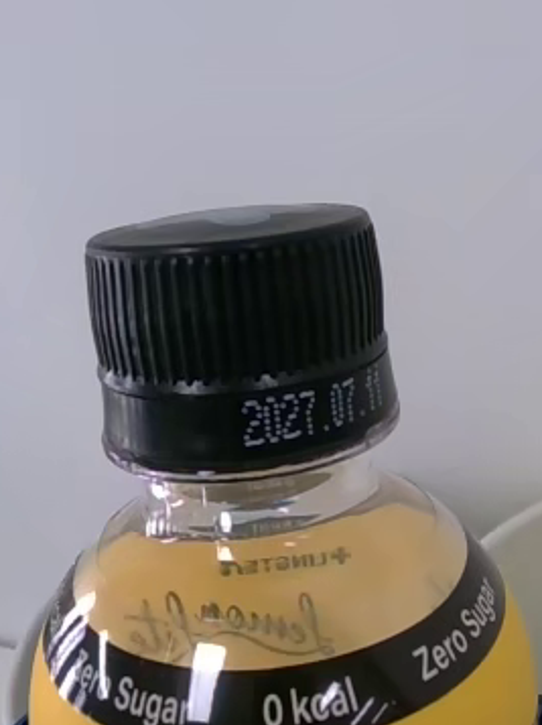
Depth ordering question: the point at (21, 405) in front of the point at (409, 61) relative to the camera?
no

Looking at this photo, what's the depth of the point at (528, 354)? No need to be exact. Reply in plain English.
I'd estimate 0.34 m.

So which is further, the point at (13, 175) or the point at (463, 130)? Reply in plain English.
The point at (13, 175) is deeper.

I need the actual distance from the point at (13, 175) to the point at (473, 482), not the on-screen one. No need to be exact. Reply in plain English.
About 0.28 m.

